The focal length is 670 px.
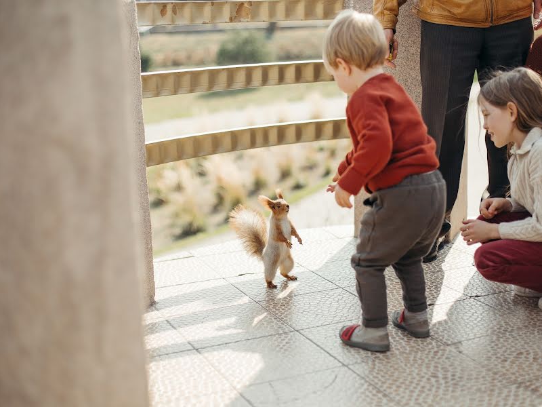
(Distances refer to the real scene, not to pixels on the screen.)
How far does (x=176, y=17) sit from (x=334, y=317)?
72.1 inches

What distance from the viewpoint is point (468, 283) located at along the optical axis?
3313mm

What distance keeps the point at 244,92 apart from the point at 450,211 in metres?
14.3

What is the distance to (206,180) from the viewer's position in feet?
31.2

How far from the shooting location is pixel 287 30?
83.3 feet

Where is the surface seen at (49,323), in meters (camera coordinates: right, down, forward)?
(-0.42, 0.23, 1.27)

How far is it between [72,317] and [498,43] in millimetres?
2768

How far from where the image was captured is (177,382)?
244 cm

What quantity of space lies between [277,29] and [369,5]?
22.3 m

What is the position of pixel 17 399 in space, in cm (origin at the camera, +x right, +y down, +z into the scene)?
(-49, 38, 131)

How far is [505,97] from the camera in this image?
291 centimetres

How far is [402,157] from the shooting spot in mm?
2468

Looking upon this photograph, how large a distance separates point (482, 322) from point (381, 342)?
0.53m

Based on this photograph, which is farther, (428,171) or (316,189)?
(316,189)

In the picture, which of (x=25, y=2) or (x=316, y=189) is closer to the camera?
(x=25, y=2)

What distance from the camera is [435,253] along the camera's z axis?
363 cm

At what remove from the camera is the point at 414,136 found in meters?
2.48

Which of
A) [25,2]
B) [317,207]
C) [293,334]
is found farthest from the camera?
[317,207]

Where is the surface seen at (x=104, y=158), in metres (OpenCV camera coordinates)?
(-0.32, -0.09, 1.27)

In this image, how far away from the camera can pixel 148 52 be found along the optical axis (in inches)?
756

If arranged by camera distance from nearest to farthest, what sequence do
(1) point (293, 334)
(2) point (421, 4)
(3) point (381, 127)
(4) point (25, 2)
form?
(4) point (25, 2), (3) point (381, 127), (1) point (293, 334), (2) point (421, 4)

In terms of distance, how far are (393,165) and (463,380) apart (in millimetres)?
810

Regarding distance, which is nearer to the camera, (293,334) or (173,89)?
(293,334)
